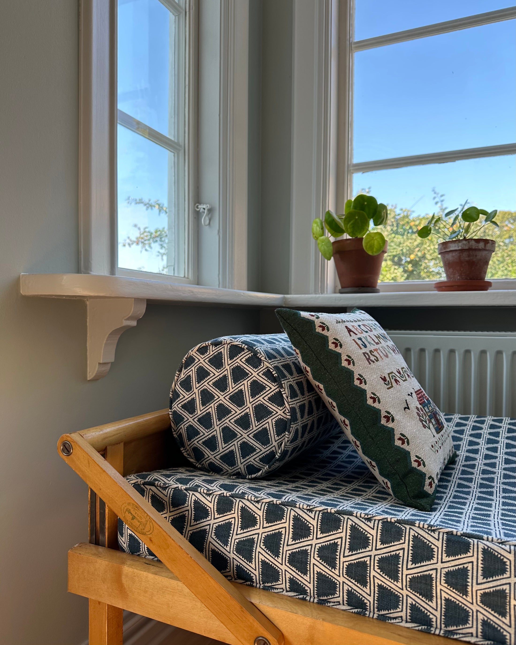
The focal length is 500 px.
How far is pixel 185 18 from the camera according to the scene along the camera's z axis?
5.58 feet

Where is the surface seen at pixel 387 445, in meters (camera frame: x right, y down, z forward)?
(0.21, 0.20, 0.81)

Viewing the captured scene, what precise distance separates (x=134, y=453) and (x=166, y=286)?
0.37 meters

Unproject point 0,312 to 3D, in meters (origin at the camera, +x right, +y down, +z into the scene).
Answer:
(-0.48, -0.02, 0.93)

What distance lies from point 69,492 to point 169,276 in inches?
28.9

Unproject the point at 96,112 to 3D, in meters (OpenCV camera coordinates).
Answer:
(-0.37, -0.47, 1.13)

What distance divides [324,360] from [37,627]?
32.1 inches

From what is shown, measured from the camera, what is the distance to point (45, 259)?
102cm

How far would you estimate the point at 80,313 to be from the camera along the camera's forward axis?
111 centimetres

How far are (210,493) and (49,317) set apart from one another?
0.51m

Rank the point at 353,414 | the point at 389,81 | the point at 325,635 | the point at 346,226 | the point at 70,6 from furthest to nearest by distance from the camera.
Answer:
1. the point at 389,81
2. the point at 346,226
3. the point at 70,6
4. the point at 353,414
5. the point at 325,635

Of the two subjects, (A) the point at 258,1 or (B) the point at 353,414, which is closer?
(B) the point at 353,414

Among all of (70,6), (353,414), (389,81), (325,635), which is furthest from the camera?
(389,81)

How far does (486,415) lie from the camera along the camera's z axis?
1.59 m

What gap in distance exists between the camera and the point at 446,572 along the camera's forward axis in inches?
25.1

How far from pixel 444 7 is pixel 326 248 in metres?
1.04

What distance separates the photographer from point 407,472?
31.5 inches

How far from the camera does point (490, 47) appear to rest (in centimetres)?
181

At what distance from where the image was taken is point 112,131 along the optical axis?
3.89ft

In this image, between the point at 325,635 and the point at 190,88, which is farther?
the point at 190,88

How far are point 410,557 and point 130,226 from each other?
1117mm

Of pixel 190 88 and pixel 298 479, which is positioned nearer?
pixel 298 479

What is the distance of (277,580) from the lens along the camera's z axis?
2.43 feet
